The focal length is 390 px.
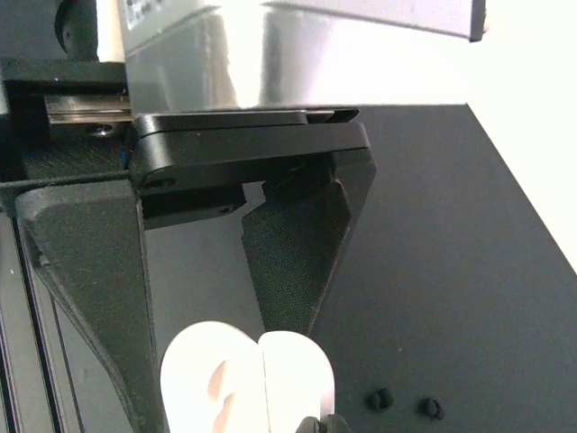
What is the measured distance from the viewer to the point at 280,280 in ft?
0.449

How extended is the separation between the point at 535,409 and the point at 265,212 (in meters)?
0.542

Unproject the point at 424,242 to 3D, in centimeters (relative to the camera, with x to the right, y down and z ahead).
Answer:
(19.5, 3.7, 55.0)

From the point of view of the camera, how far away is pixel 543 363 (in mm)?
523

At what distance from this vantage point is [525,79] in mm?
649

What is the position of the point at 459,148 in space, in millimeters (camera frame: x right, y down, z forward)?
(300, -119, 666)

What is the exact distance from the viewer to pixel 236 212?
0.478 meters

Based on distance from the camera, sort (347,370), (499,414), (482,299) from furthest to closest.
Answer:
(482,299) → (499,414) → (347,370)

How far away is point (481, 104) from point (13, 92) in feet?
2.648

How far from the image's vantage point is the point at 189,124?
9.2cm

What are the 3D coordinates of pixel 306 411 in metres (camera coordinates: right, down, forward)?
(0.005, 0.055, 0.110)

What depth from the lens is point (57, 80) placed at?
8.1 centimetres

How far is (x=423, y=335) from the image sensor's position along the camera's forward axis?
48.3 centimetres

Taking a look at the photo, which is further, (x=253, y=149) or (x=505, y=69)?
(x=505, y=69)

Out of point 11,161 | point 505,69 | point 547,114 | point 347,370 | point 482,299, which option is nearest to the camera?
point 11,161

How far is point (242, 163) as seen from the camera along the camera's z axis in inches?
4.01

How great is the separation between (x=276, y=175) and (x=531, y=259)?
0.631m

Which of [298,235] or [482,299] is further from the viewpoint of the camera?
[482,299]

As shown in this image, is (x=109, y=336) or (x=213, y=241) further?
(x=213, y=241)

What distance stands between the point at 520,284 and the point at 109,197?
0.639 metres

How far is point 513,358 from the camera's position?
511 millimetres

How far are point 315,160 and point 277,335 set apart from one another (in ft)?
0.175

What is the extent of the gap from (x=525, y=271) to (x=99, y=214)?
0.658 meters
